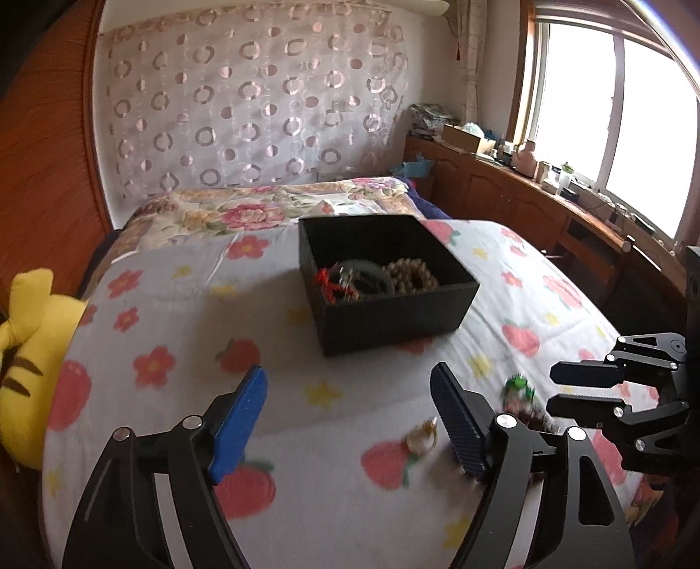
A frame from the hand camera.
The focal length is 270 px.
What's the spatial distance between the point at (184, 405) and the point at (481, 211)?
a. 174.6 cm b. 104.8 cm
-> a
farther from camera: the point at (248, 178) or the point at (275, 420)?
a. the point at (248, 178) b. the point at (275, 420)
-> a
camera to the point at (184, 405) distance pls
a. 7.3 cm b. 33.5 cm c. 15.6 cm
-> c
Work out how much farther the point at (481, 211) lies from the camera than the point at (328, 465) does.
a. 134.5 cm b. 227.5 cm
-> a
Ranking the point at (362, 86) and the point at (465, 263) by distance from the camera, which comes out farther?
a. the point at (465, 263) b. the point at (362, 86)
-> b
